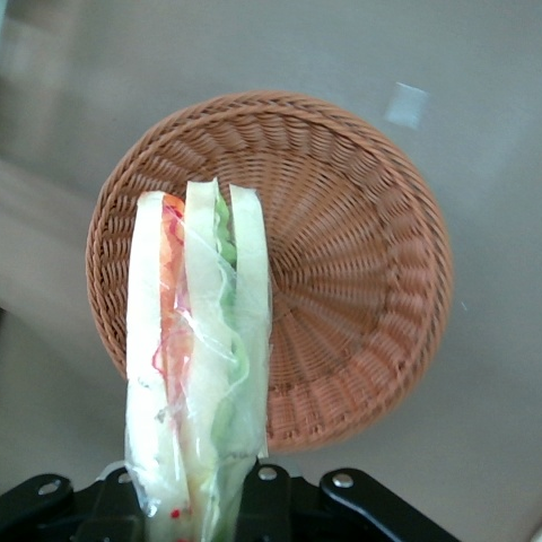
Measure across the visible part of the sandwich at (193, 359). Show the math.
Physical size: about 4.4 cm
Endpoints: (126, 359), (268, 361)
Size in the image = sqrt((268 - 126)^2 + (361 - 359)^2) = 142 px
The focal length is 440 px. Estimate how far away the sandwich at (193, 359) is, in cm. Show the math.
Distance from the camera = focal length * physical size / size in the image = 440 * 4.4 / 142 = 13.6 cm
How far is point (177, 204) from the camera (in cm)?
16.8
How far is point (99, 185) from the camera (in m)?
0.41
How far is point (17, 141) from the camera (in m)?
0.42
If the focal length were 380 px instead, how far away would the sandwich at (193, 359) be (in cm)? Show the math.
Distance from the camera = focal length * physical size / size in the image = 380 * 4.4 / 142 = 11.8 cm
